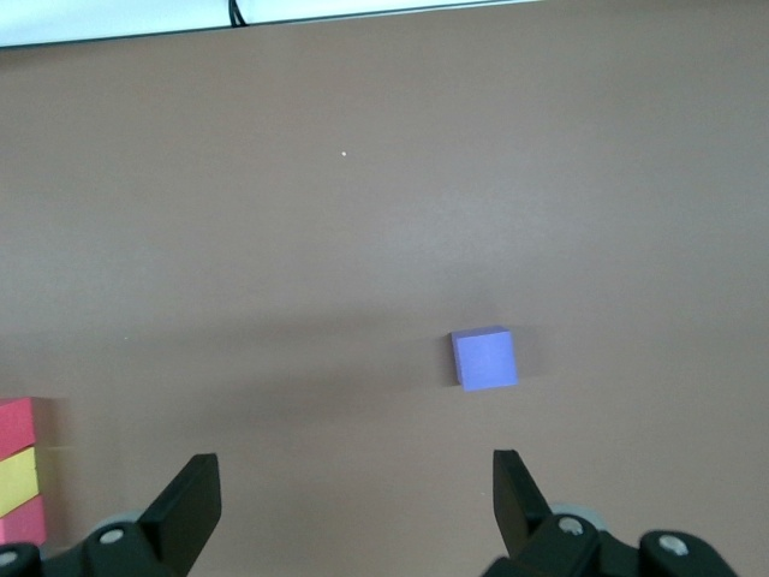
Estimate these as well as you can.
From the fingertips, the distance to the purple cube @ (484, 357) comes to 36.7 centimeters.
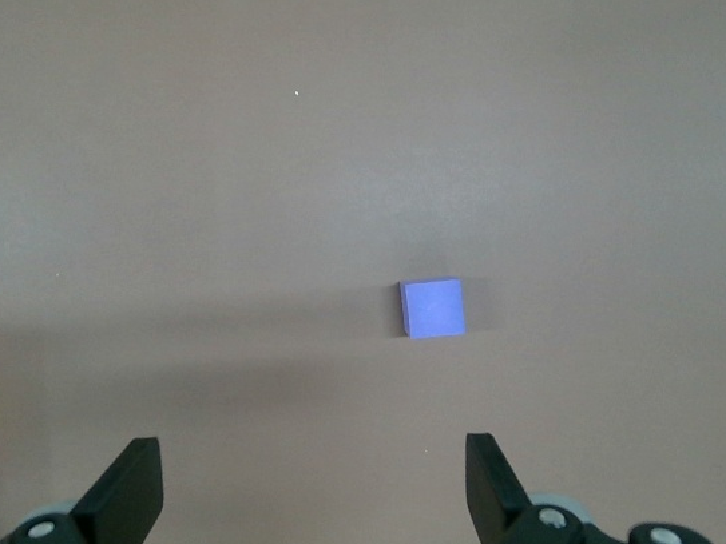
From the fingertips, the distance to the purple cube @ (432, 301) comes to 40.6 centimeters.
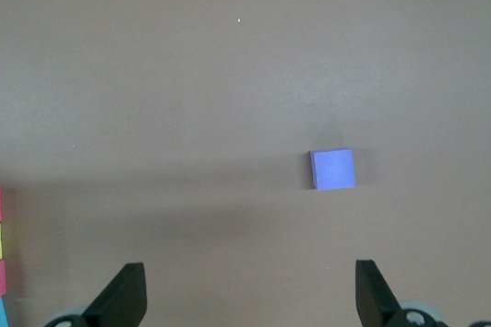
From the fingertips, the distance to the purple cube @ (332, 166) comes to 40.5 centimeters.
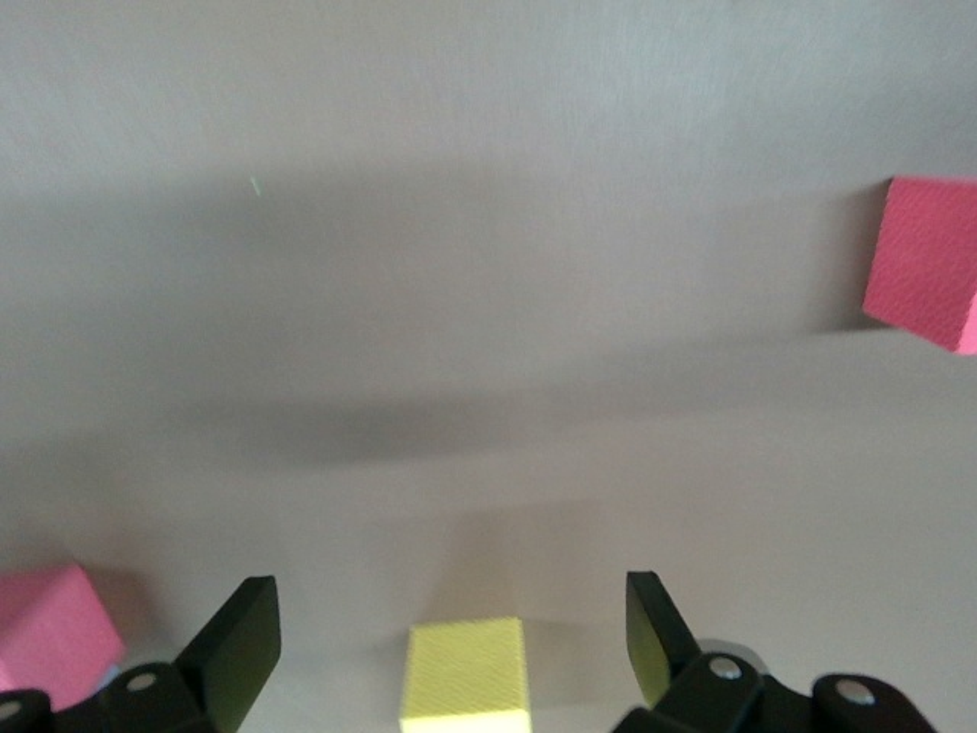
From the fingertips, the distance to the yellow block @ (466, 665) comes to 16.5 centimeters.
